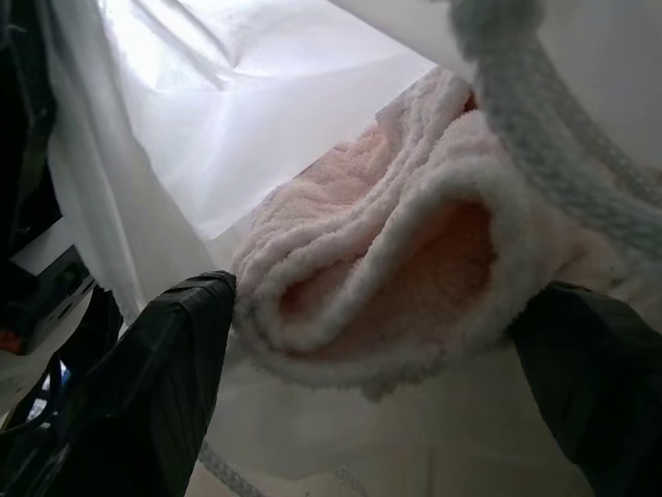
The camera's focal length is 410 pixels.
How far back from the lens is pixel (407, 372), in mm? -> 70 millimetres
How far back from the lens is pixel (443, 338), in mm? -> 69 millimetres
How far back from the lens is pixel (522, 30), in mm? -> 68 millimetres
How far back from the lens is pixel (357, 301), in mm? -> 72 millimetres
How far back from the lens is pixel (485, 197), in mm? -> 68 millimetres
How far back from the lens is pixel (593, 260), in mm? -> 78 millimetres
